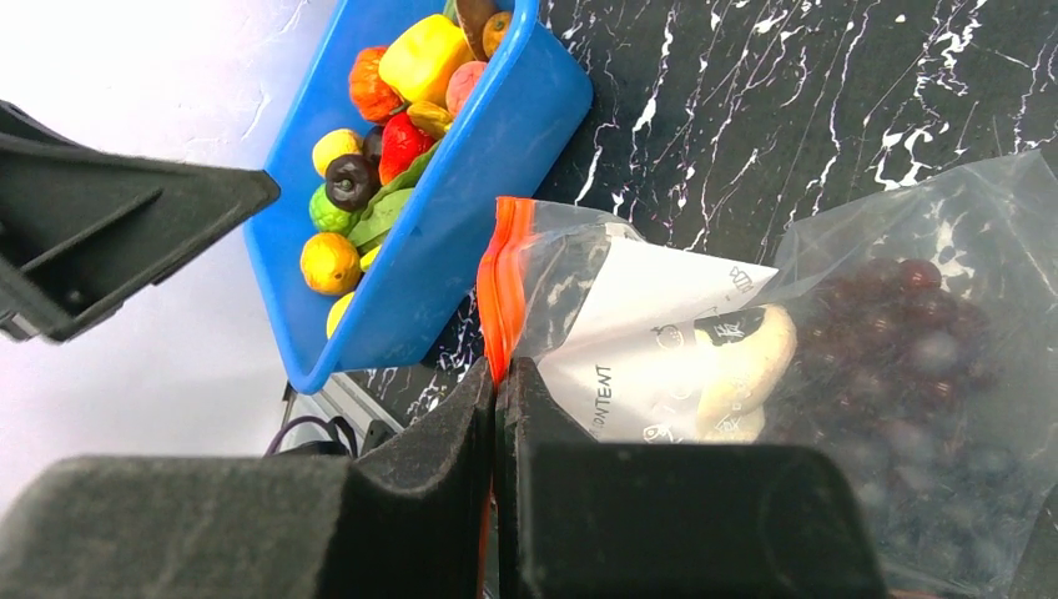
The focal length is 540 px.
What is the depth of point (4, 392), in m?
0.56
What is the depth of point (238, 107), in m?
0.61
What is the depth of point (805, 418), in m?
0.29
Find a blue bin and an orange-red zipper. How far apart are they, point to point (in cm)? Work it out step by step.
Blue bin: pixel (523, 112), depth: about 40.9 cm
Orange-red zipper: pixel (500, 293), depth: about 12.8 cm
Offset in the image plane: about 14.3 cm
Depth offset = 40.9 - 12.8 = 28.1 cm
Straight-line distance = sqrt(offset in the image plane^2 + depth offset^2) = sqrt(14.3^2 + 28.1^2) = 31.5 cm
